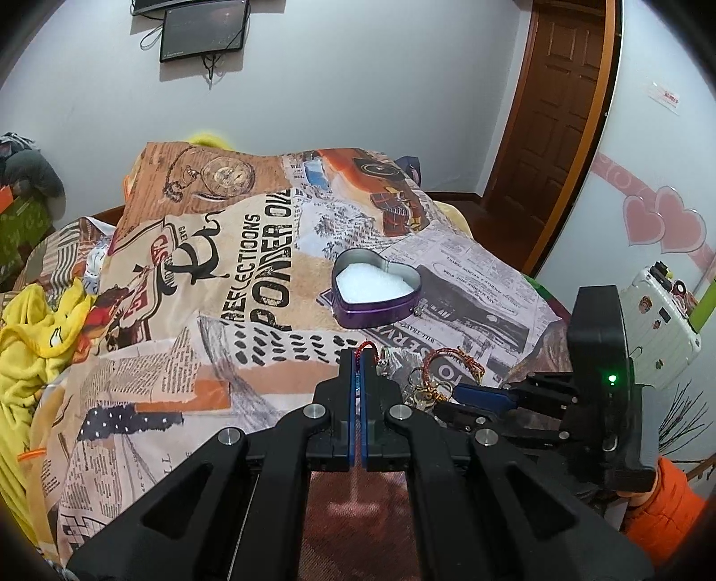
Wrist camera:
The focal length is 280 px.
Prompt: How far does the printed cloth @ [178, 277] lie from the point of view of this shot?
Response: 257 mm

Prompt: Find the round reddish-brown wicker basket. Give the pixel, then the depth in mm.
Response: can't see any round reddish-brown wicker basket

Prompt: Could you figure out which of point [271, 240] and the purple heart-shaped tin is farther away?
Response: point [271, 240]

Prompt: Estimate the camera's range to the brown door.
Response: 1202 mm

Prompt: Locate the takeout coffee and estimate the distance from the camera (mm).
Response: takeout coffee not visible

